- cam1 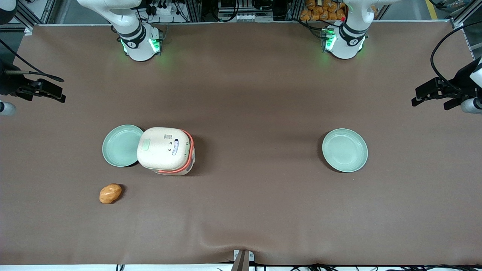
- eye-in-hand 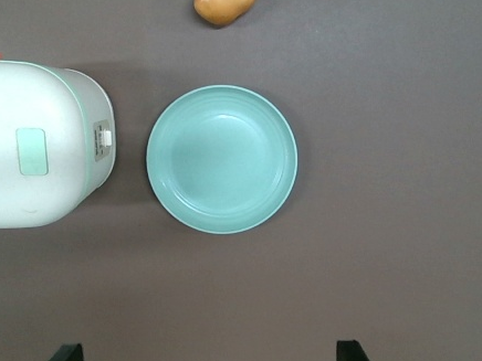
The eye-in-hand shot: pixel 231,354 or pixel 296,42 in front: Pixel 296,42
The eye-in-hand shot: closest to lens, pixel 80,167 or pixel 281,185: Pixel 80,167
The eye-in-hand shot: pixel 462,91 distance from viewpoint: 0.566 m
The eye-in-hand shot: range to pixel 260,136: 0.571 m
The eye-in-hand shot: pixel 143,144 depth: 0.578 m
